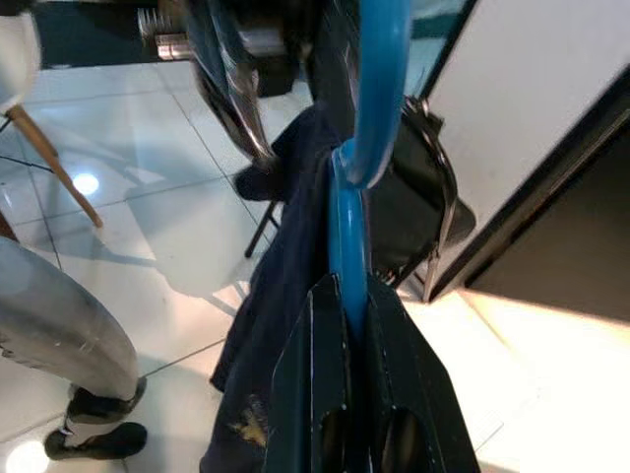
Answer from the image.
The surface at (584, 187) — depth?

90 centimetres

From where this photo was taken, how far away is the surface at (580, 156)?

80 centimetres

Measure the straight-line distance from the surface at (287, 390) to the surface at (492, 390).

114 centimetres

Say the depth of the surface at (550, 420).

101 centimetres

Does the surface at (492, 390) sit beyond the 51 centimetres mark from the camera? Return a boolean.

True

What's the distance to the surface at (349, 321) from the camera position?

8 centimetres

